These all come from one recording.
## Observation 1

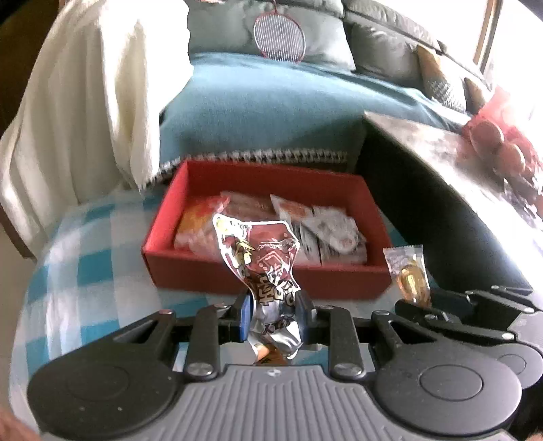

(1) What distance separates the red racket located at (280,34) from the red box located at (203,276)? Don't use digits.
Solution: Eighty-eight centimetres.
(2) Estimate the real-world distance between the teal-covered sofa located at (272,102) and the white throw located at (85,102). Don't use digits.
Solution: Twenty-nine centimetres.
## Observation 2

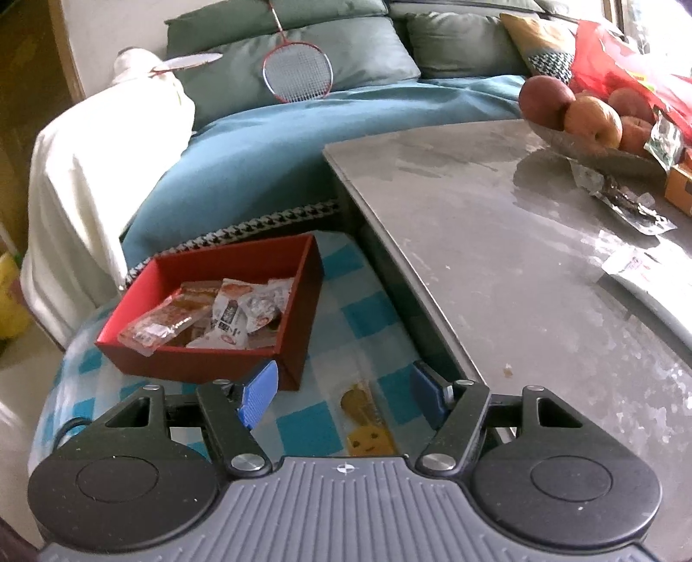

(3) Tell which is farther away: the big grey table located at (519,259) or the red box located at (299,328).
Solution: The red box.
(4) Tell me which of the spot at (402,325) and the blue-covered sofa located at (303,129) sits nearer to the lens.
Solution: The spot at (402,325).
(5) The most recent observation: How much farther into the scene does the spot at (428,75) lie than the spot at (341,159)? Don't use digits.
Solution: Fifty-three centimetres.
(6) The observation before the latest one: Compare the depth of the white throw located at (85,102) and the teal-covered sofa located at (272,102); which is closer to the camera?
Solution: The white throw.
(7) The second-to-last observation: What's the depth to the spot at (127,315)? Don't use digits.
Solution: Twenty-five centimetres.
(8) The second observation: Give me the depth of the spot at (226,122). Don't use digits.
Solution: Seventy-three centimetres.
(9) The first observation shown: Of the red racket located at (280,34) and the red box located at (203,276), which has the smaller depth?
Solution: The red box.
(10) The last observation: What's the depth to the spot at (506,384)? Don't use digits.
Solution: Fourteen centimetres.
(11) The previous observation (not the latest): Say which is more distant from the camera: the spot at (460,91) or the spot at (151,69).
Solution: The spot at (460,91).
